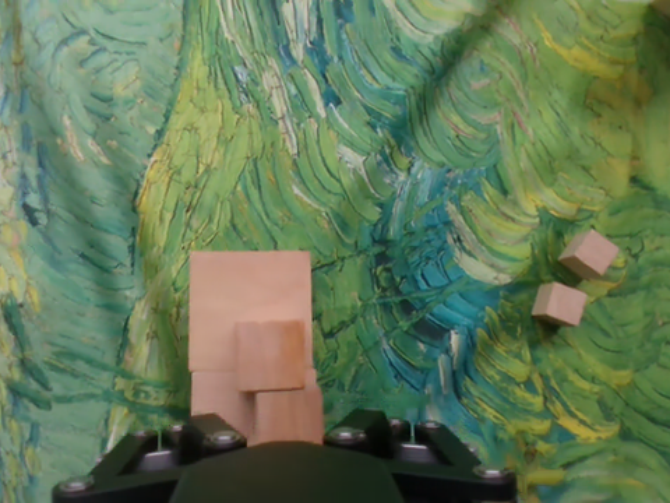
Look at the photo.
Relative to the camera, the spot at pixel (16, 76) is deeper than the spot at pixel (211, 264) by fifty-four millimetres.
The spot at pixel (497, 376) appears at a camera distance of three hundred eighty millimetres.
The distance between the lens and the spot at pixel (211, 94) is three hundred eighty-two millimetres.
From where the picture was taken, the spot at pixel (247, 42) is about three hundred ninety millimetres away.
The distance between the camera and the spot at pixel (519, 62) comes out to four hundred nine millimetres.
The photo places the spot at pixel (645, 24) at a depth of four hundred twenty-three millimetres.
